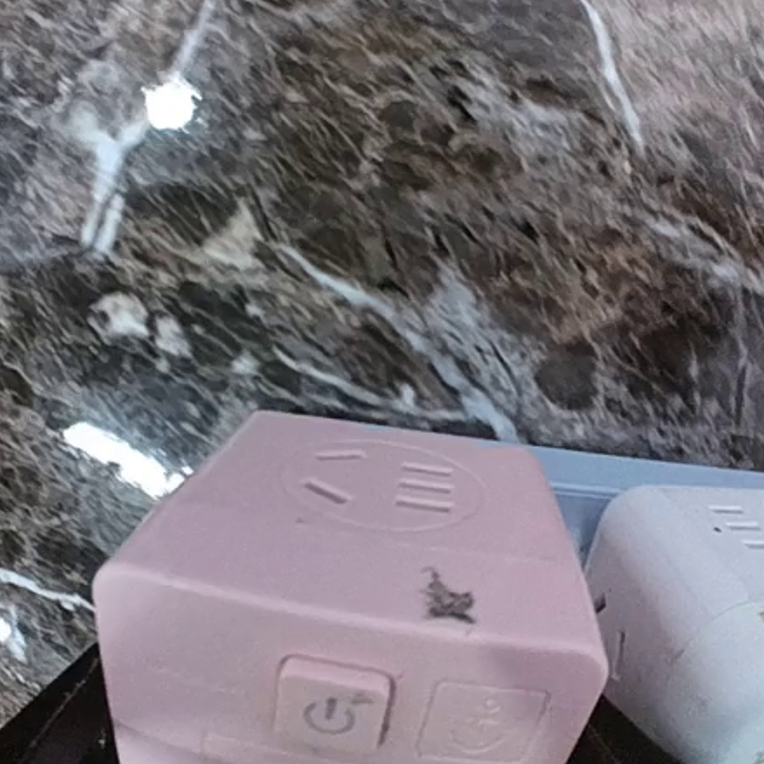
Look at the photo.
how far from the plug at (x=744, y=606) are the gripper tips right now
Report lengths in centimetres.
6.8cm
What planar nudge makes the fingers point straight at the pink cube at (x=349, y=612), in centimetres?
right by 0.3cm; up by 4.2cm
